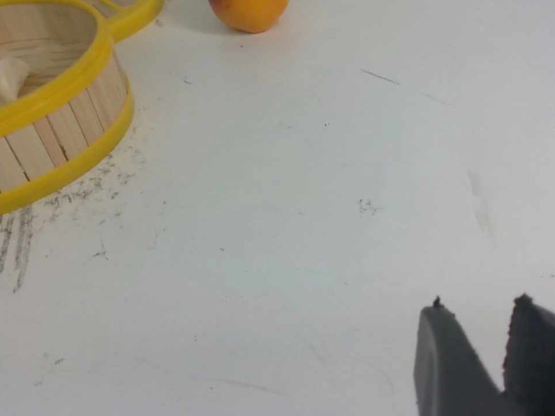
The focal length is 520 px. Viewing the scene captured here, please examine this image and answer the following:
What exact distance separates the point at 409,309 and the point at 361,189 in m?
0.092

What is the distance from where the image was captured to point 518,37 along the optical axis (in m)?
0.436

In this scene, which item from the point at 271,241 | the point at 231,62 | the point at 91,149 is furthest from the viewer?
the point at 231,62

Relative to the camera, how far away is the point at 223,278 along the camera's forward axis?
29.2 cm

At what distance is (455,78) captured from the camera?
0.405 meters

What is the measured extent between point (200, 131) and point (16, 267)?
0.159 metres

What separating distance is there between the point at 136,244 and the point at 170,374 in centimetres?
9.5

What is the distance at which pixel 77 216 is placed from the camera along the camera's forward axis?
0.343 meters

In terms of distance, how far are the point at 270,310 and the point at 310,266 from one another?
3.6cm

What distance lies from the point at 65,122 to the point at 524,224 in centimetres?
29.1

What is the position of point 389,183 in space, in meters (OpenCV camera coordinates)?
(0.071, -0.015, 0.332)

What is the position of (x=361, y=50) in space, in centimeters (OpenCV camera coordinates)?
(7.1, -13.4, 45.2)

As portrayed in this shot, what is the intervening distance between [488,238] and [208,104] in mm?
236

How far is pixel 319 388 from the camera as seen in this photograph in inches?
9.45

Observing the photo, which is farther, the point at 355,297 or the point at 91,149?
the point at 91,149

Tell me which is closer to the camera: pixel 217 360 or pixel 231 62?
pixel 217 360

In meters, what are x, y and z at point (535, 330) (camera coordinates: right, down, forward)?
(0.051, 0.024, 0.106)

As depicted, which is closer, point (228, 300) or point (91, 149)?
point (228, 300)

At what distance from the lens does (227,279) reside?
0.291 metres

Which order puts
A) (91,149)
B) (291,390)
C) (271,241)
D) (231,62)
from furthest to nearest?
(231,62), (91,149), (271,241), (291,390)

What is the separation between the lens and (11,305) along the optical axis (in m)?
0.296

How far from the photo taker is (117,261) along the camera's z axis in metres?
0.311

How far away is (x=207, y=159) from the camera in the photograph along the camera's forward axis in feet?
1.217
